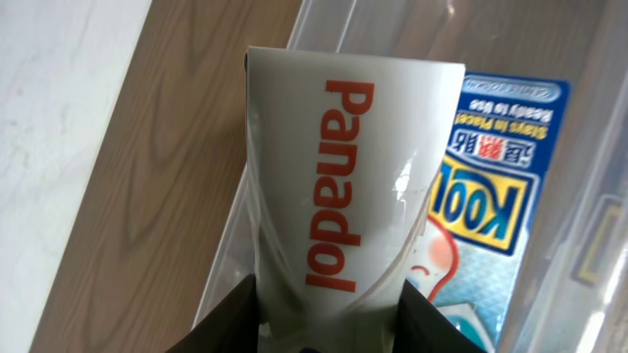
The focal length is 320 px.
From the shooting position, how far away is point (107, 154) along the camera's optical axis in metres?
0.354

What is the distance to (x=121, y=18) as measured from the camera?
1.144 feet

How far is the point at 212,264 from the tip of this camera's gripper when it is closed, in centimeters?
19.8

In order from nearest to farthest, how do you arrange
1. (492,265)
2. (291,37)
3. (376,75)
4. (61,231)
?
(376,75)
(492,265)
(291,37)
(61,231)

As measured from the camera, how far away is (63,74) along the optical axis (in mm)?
320

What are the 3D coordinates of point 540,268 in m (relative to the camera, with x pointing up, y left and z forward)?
(-0.049, -0.121, 0.171)

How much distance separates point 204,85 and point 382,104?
0.275 metres

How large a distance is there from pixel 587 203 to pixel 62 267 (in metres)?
0.484

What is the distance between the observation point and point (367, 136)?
68 mm

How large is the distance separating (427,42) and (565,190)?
0.404 ft

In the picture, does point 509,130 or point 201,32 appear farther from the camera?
point 201,32

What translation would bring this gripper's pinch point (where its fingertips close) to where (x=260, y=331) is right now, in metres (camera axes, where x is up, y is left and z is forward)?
(-0.007, 0.014, -0.013)

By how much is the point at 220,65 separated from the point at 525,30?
0.243 metres

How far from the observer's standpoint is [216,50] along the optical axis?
0.304m

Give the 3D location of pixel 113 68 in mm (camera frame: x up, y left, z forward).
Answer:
(124, 230, 358)

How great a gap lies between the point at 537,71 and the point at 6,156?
1.455ft

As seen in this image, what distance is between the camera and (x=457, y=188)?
16.3 centimetres

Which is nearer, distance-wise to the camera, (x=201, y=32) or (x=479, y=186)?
(x=479, y=186)

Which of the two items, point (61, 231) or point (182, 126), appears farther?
point (61, 231)

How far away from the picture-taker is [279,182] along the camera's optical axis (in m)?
0.072

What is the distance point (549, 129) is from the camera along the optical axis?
0.150 meters

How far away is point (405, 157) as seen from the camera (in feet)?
0.223

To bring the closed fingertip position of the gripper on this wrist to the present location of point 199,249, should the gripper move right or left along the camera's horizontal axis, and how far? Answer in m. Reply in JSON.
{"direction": "left", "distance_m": 0.101}

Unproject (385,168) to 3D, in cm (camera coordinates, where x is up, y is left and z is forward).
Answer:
(0.2, -1.5, 6.8)

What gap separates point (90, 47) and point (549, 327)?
45.2 centimetres

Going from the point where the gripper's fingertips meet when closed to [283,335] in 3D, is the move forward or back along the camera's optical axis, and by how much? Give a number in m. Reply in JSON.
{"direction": "back", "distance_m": 0.017}

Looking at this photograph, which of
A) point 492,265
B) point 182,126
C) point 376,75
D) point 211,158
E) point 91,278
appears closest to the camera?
point 376,75
